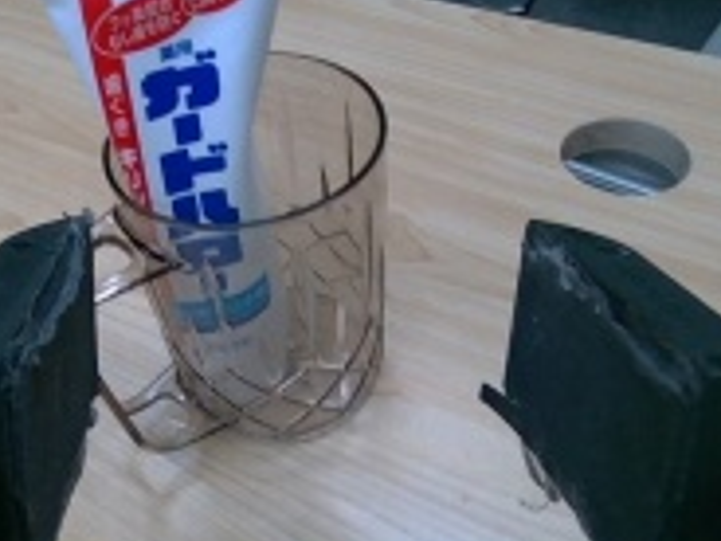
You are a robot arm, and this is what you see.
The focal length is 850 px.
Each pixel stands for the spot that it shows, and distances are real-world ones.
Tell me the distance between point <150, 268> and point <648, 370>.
about 6.4 inches
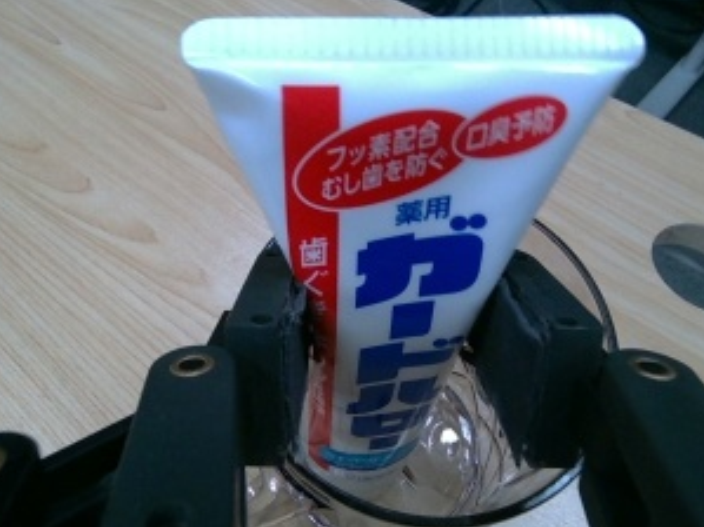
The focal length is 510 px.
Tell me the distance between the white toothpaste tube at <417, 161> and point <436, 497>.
about 5.8 inches
